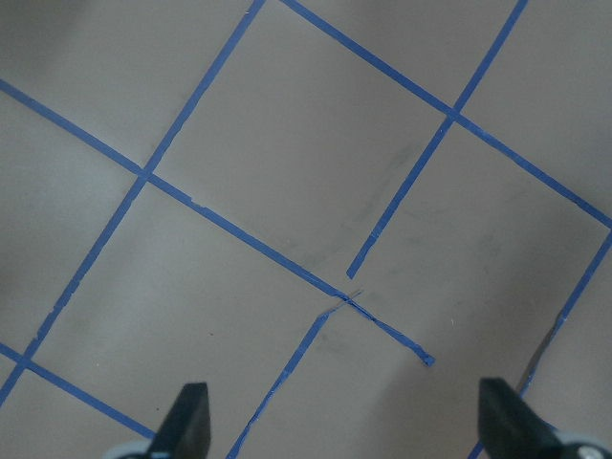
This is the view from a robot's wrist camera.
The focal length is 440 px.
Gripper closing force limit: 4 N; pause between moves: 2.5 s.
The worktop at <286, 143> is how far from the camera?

Looks like 48.4 cm.

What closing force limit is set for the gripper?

4 N

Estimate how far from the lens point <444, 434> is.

Close to 51.2 cm.

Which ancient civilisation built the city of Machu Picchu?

The Inca civilisation built Machu Picchu.

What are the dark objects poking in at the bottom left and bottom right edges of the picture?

gripper fingers

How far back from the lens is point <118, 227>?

I'd estimate 47.5 cm.

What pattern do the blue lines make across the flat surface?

a grid

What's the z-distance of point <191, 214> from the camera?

The depth is 48.0 cm.

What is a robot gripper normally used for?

grasping and holding objects

